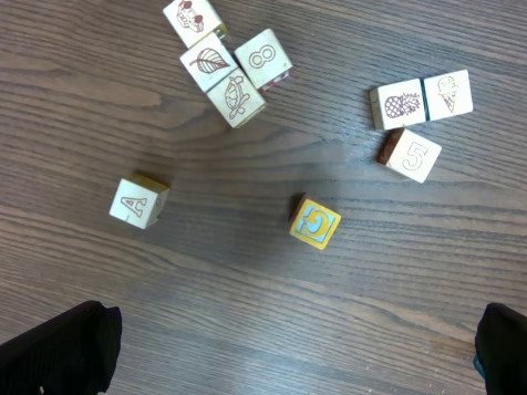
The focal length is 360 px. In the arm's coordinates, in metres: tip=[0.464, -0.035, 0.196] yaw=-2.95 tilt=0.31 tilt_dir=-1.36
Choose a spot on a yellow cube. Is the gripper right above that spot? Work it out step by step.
Yellow cube: at (317, 219)
Going straight down, the gripper lands at: (285, 201)
Gap right in the picture ≈ 0.023 m
Gap up in the picture ≈ -0.008 m
Picture right, in the arm's axes = (cos(yaw), sin(yaw)) = (cos(-2.95), sin(-2.95)) = (-0.982, -0.190)
Picture up, in the arm's axes = (-sin(yaw), cos(yaw)) = (0.190, -0.982)
Move = gap right × picture right + gap up × picture up = 0.023 × (-0.982, -0.190) + (-0.008) × (0.190, -0.982) = (-0.024, 0.003) m
Goal = tip + move = (0.464, -0.035) + (-0.024, 0.003) = (0.440, -0.032) m
Length of the move = √((-0.024)² + 0.003²) = 0.024 m
Lined up (within 0.02 m)? 0.024 ≥ 0.02, so no
